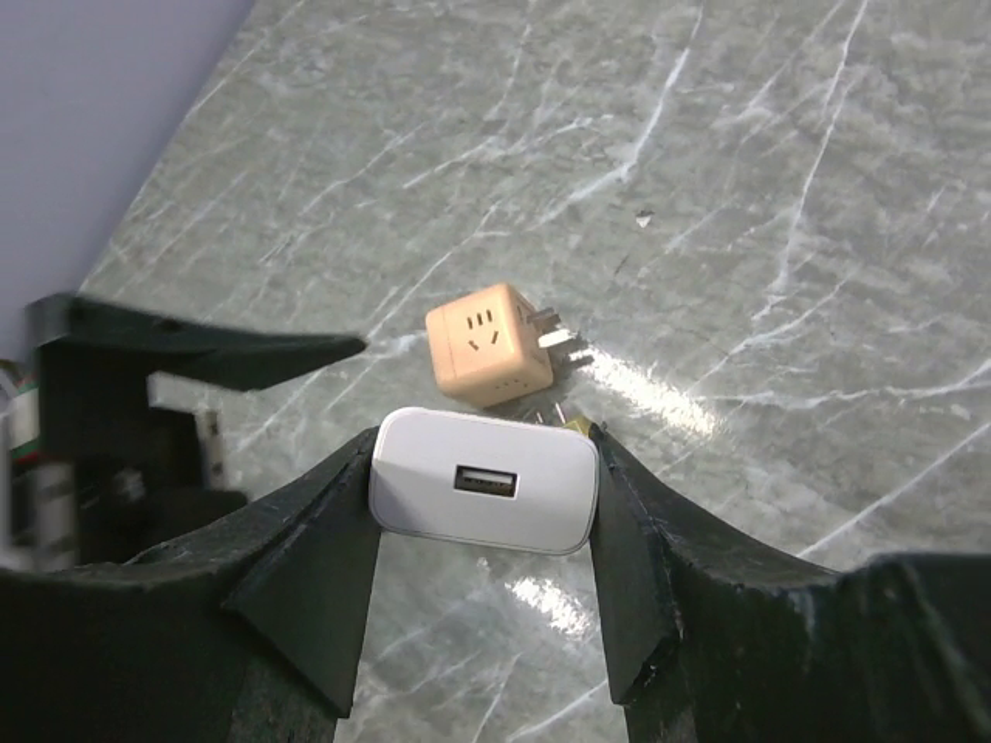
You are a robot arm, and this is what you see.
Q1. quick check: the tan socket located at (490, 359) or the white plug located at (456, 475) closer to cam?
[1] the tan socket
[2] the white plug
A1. [2] the white plug

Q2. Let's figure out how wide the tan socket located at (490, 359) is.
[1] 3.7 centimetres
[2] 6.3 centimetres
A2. [2] 6.3 centimetres

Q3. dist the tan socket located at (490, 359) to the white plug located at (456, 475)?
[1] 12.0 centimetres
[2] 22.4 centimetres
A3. [2] 22.4 centimetres

